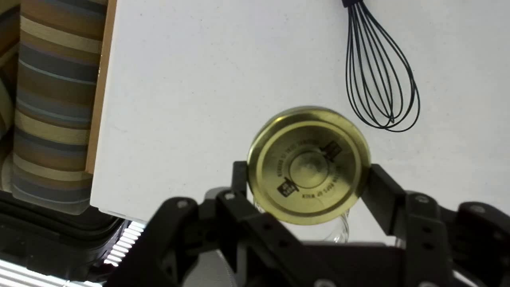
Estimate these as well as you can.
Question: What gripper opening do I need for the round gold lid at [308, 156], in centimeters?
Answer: Roughly 6.4 cm.

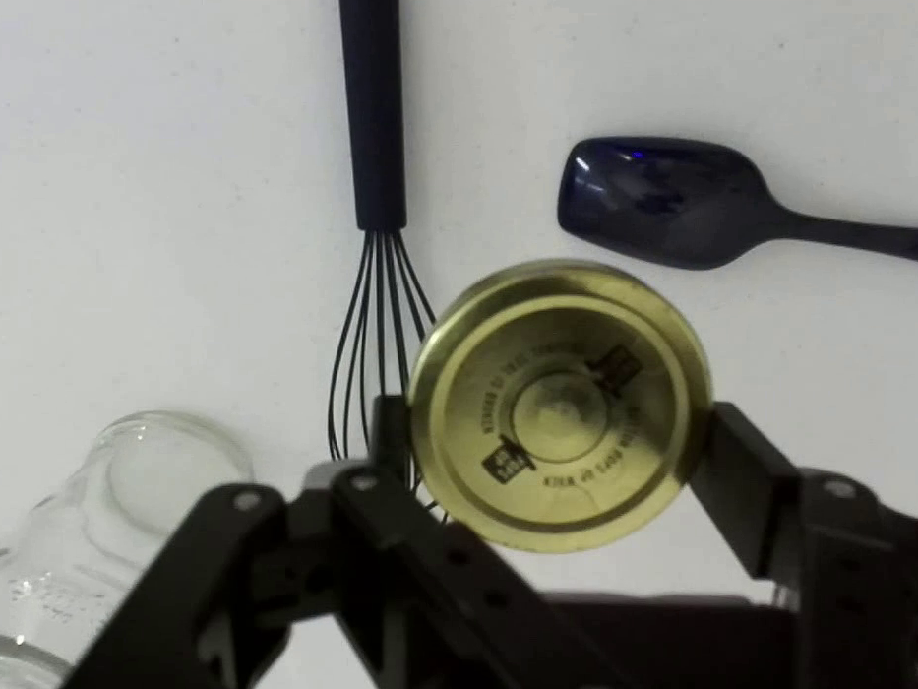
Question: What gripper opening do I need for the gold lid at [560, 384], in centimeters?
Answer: Roughly 6.6 cm.

